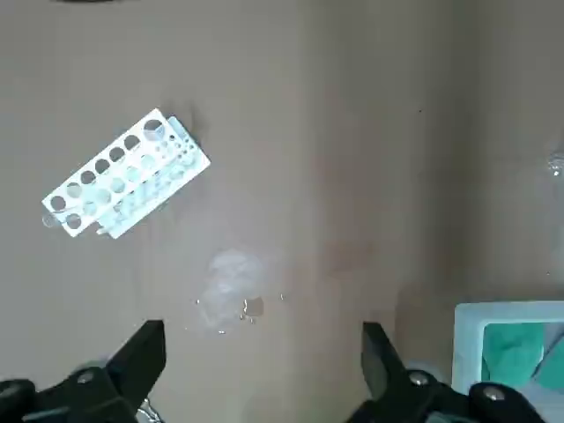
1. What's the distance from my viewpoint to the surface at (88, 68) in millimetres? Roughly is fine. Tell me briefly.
The depth of the surface at (88, 68) is 554 mm.
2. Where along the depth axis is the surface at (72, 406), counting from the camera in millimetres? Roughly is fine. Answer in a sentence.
In this image, the depth of the surface at (72, 406) is roughly 84 mm.
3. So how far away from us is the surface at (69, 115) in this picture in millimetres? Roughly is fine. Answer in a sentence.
The distance between the camera and the surface at (69, 115) comes out to 566 mm.
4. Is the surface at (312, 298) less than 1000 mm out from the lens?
Yes
